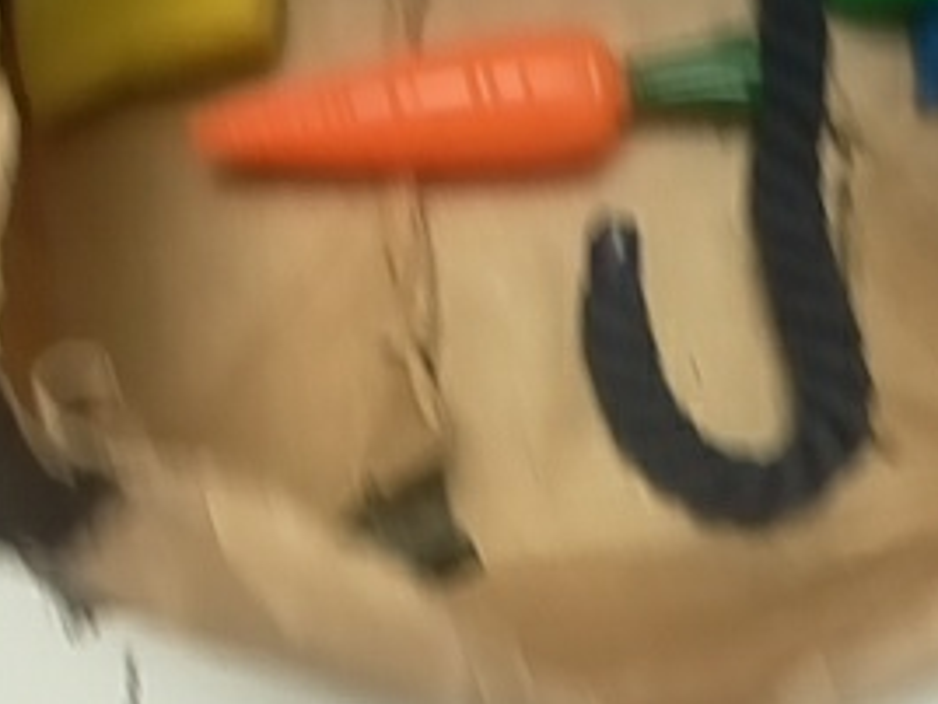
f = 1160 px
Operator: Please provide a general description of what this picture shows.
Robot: The picture is a blurry close view of an orange carrot with a green top and a dark, hook-shaped, rope-like object on a tan surface, with part of a yellow object at the upper left.
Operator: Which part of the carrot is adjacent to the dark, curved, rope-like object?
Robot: The green top of the carrot is next to the dark, curved, rope-like object.
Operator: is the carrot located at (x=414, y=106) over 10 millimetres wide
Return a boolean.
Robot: true
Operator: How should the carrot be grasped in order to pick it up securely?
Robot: It should be gripped across the narrow width of its orange body, with one finger on each long side.
